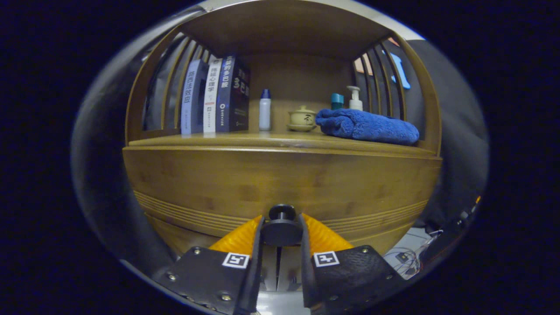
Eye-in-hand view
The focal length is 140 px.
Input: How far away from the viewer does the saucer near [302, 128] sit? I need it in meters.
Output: about 0.359 meters
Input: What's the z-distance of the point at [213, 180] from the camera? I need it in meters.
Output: about 0.129 meters
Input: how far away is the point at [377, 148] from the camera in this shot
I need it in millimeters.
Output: about 133 millimeters
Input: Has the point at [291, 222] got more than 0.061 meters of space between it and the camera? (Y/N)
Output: Y
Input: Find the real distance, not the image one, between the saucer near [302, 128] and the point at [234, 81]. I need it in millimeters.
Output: about 230 millimeters
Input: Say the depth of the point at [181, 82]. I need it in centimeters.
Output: about 23.6 centimeters
